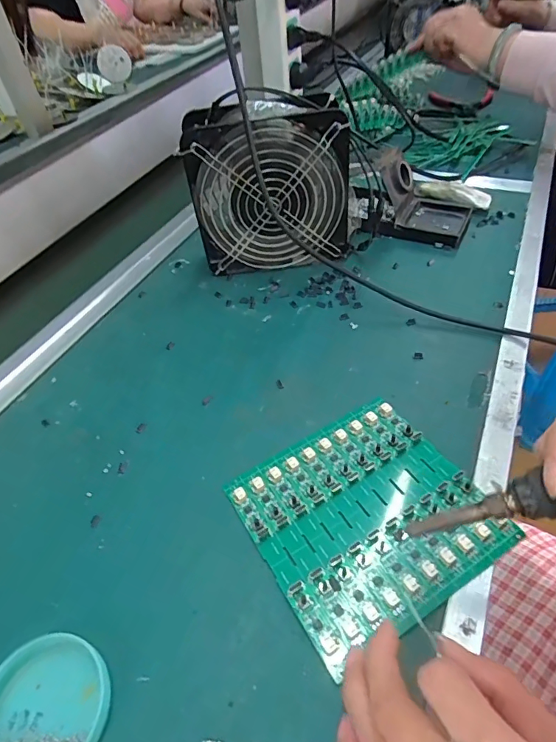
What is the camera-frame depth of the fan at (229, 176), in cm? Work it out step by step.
Edges: (259, 90), (259, 270)
True span parallel to the image plane: about 17.8 cm
Span in the image = 270 - 90 = 180 px
Focal length: about 440 px
Distance = focal length * true span / span in the image = 440 * 17.8 / 180 = 43.5 cm
